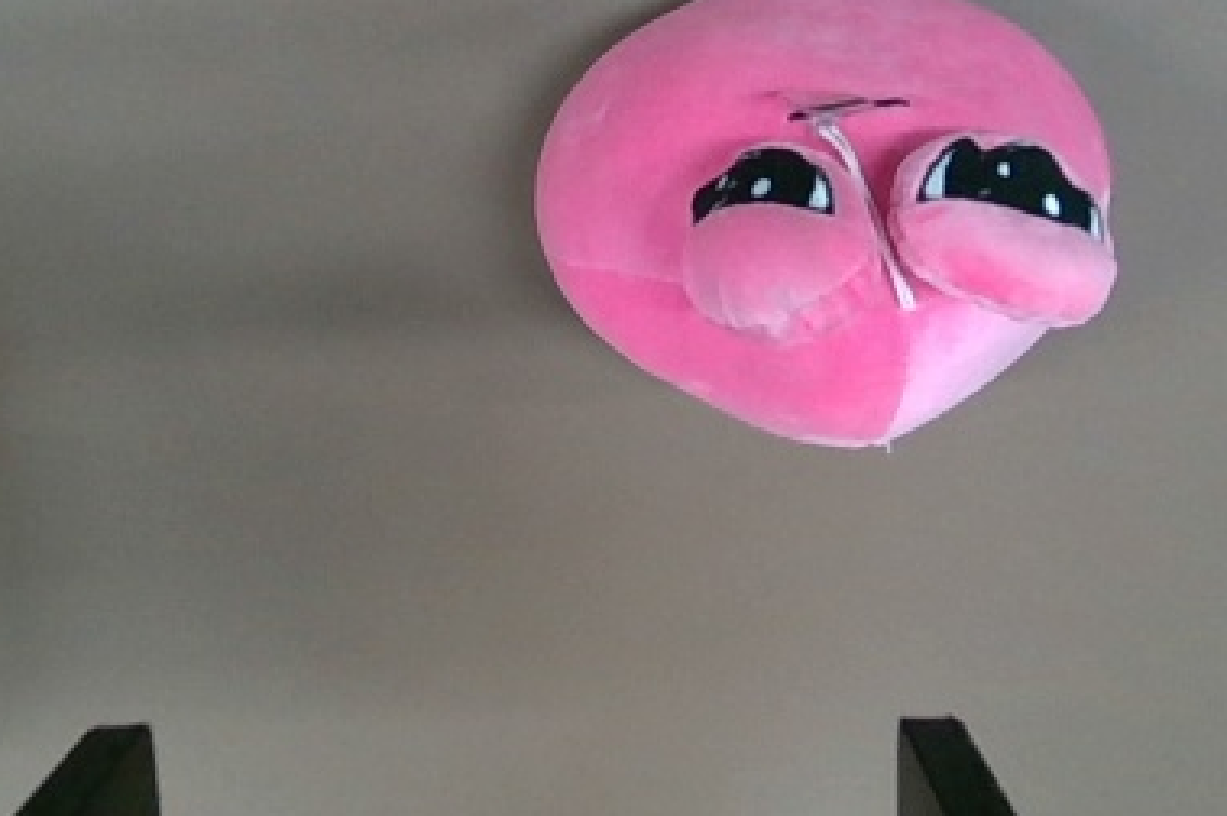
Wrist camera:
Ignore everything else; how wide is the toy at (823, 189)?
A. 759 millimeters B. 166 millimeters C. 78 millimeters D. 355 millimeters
B. 166 millimeters

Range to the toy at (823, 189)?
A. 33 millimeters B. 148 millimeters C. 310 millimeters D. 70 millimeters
C. 310 millimeters

